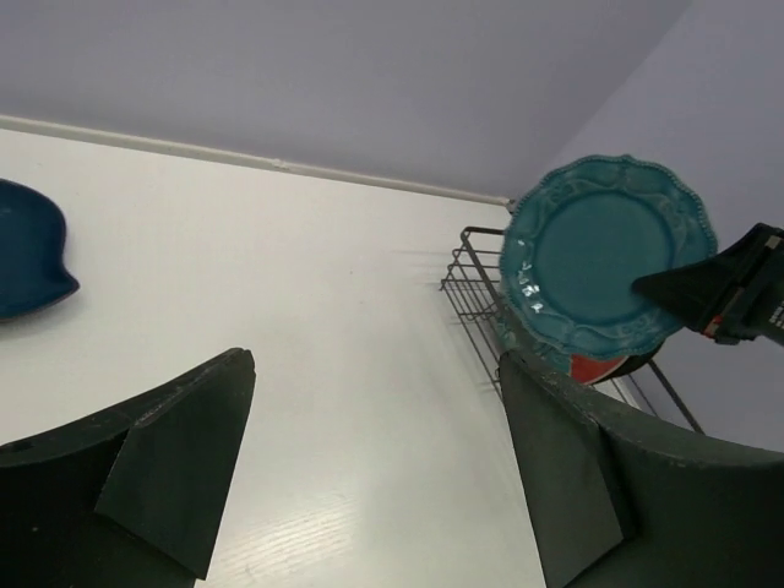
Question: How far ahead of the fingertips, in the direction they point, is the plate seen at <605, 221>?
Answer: 29.3 centimeters.

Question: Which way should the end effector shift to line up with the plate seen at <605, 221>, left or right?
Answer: Right.

